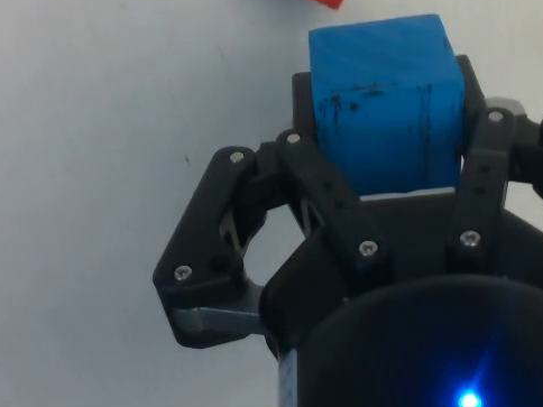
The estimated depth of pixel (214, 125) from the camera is 0.401 meters.
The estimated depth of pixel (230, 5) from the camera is 0.361 meters.
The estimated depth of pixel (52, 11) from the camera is 0.365 meters.
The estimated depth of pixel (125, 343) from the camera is 0.499 meters.
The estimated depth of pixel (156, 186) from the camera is 0.425 meters.
